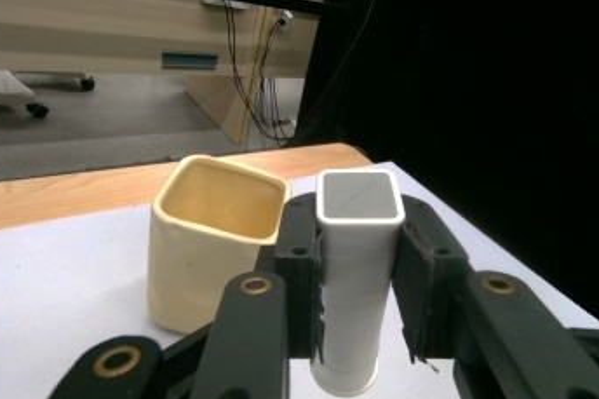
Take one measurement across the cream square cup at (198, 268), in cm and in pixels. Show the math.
True size ≈ 12.4 cm
Opposite edges: (178, 330), (233, 163)
Size in pixels = √((233 − 178)² + (330 − 163)²) = 176 px
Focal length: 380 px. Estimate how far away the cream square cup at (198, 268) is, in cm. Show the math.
Distance from the camera = focal length × true size / size in pixels = 380 × 12.4 / 176 = 26.8 cm
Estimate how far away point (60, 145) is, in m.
1.37
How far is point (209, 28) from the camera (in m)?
1.29
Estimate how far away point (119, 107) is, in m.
1.70
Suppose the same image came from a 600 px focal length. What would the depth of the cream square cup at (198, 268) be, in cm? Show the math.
Distance from the camera = focal length × true size / size in pixels = 600 × 12.4 / 176 = 42.3 cm
